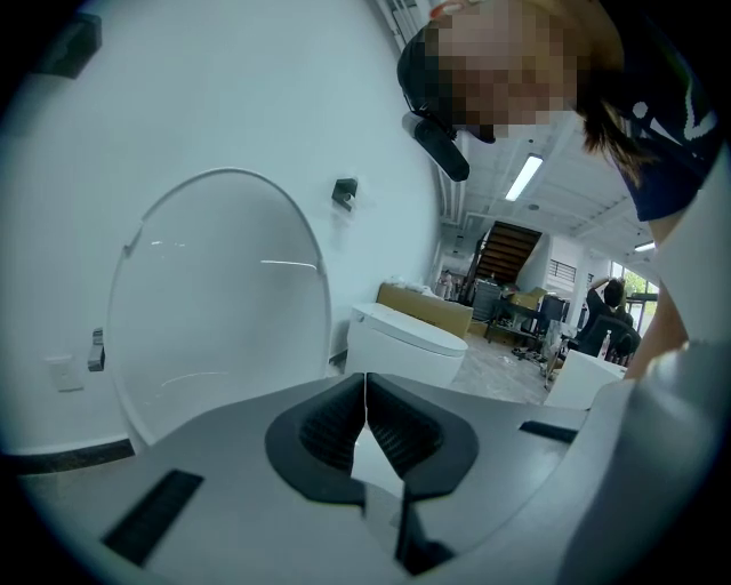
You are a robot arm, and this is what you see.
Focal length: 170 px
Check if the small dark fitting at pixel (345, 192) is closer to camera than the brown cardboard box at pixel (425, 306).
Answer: yes
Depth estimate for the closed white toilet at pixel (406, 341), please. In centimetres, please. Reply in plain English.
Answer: The closed white toilet at pixel (406, 341) appears at a camera distance of 87 cm.
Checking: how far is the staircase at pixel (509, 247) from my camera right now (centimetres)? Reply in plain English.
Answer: The distance between the lens and the staircase at pixel (509, 247) is 387 cm.
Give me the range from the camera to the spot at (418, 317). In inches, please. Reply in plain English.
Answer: From the lens, the spot at (418, 317) is about 57 in away.
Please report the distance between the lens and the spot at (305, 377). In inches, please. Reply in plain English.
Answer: In this image, the depth of the spot at (305, 377) is roughly 13 in.
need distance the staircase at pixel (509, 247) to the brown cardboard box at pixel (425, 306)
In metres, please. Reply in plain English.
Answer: Between the staircase at pixel (509, 247) and the brown cardboard box at pixel (425, 306), the distance is 4.44 m.
